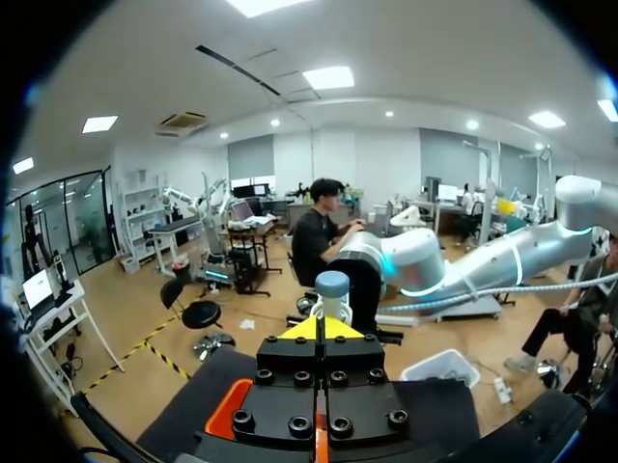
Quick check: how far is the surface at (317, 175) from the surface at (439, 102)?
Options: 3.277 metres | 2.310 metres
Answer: 3.277 metres
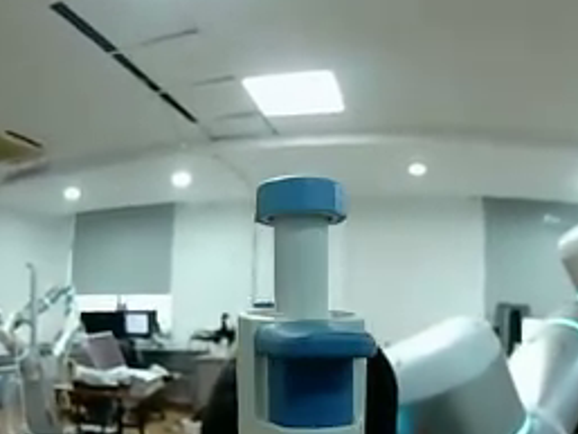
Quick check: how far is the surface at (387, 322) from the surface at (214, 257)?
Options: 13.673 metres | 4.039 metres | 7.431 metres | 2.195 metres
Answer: 2.195 metres
